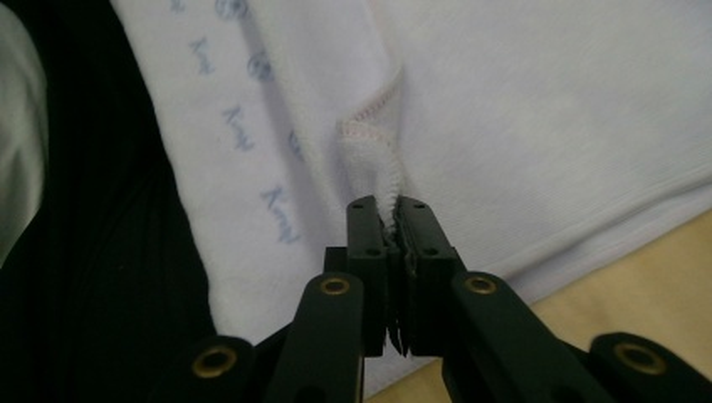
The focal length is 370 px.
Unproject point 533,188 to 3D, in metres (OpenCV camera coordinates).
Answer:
(0.080, -0.006, 0.164)

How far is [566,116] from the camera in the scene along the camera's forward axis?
0.176 metres

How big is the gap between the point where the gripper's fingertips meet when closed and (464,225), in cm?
6.4

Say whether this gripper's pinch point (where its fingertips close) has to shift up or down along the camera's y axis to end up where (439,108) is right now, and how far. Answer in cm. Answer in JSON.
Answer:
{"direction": "up", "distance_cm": 5.2}

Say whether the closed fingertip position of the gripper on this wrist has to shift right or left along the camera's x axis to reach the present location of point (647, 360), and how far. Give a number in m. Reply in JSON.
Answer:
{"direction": "right", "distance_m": 0.037}

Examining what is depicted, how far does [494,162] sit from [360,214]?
0.091 meters

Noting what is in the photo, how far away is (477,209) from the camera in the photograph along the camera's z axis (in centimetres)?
16.4

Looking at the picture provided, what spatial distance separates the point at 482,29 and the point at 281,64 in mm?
106

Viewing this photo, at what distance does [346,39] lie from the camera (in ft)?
0.606

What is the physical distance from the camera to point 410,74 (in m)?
0.182

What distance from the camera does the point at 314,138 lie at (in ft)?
0.550

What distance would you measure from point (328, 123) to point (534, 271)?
0.368 ft

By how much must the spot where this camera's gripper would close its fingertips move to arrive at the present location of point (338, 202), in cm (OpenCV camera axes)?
(-1.6, -0.6, 4.7)

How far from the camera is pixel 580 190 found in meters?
0.164

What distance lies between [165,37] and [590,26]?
9.11 inches

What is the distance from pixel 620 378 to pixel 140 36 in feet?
0.824

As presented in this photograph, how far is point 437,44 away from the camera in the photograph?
0.187 meters

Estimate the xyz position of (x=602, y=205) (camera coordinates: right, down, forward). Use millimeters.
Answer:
(110, 2, 161)

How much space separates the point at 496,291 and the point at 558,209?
11.2cm

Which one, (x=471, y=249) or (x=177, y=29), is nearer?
(x=471, y=249)

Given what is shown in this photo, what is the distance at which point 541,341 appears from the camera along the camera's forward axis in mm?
57

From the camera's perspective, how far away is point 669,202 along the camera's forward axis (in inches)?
6.47

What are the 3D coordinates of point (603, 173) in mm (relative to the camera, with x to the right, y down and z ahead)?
(114, -13, 167)
